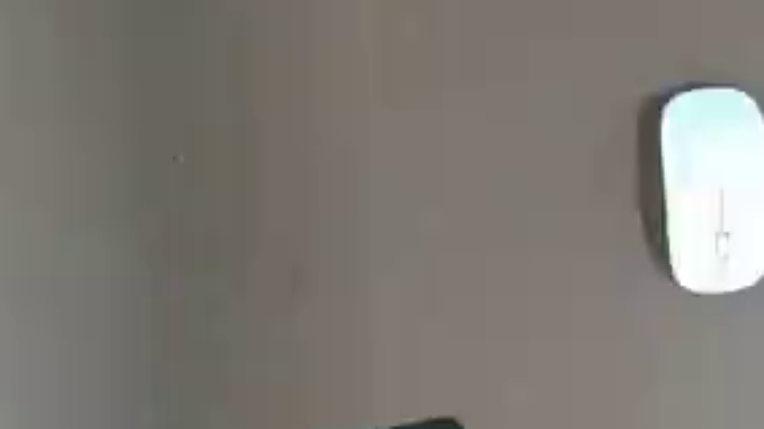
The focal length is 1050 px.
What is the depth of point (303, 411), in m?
0.601
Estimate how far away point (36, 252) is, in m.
0.601
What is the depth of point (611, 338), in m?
0.595
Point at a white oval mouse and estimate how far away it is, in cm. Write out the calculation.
Location: (719, 211)
Opposite edges: (712, 87), (723, 292)
Size in pixels = sqrt((723 - 712)**2 + (292 - 87)**2) = 205 px
True size ~ 11.2 cm
Depth = focal length * true size / size in pixels = 1050 * 11.2 / 205 = 57.4 cm
